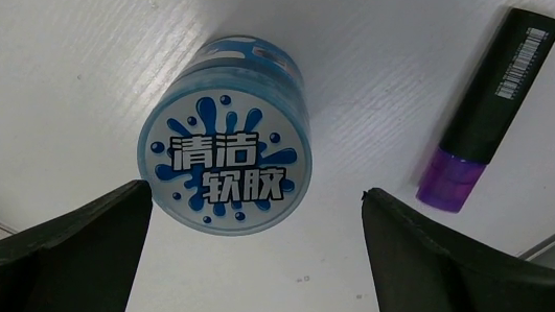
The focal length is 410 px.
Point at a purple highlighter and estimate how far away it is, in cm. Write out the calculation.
Position in the image: (527, 36)
Edge pixels: (436, 206), (538, 15)
Size in pixels = √((538 - 436)² + (206 - 15)²) = 217 px
True size ≈ 10.2 cm
Distance from the camera = focal length · true size / size in pixels = 410 · 10.2 / 217 = 19.3 cm
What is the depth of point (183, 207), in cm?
15.6
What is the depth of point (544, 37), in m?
0.179
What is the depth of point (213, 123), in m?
0.141
